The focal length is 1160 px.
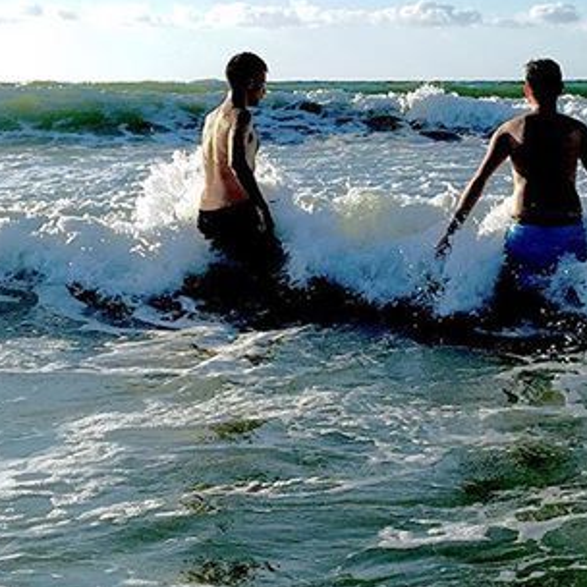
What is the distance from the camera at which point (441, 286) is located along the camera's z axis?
27.8 ft

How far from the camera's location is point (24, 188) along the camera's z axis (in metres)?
14.8

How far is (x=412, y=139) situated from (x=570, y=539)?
17564mm

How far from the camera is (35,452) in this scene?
17.6 ft

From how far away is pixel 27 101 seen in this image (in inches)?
914

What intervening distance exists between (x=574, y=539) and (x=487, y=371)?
2.85 m

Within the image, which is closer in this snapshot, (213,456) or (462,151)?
(213,456)

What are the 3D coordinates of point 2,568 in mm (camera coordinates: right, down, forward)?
(-963, 914, 4010)

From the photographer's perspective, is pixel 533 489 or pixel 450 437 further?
pixel 450 437

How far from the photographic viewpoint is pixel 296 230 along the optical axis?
964 centimetres

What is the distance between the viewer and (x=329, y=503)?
14.9 ft

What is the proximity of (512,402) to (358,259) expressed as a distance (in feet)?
10.6

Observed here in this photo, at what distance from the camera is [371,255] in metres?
9.15

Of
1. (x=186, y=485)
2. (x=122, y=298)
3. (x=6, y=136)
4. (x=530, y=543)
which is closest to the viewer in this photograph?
(x=530, y=543)

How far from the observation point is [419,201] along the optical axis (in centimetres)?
995

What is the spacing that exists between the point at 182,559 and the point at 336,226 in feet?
18.9

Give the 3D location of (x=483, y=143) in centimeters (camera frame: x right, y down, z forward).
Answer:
(336, -264, 2013)

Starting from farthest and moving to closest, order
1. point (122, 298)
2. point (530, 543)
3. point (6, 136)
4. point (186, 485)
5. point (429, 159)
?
point (6, 136) > point (429, 159) > point (122, 298) > point (186, 485) > point (530, 543)

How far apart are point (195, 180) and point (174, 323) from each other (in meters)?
2.63

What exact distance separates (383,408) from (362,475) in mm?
1191

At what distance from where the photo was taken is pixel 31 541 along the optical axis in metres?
4.26

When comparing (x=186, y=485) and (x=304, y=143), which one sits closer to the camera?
(x=186, y=485)

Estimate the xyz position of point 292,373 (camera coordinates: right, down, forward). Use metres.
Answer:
(0.00, 0.47, 6.88)
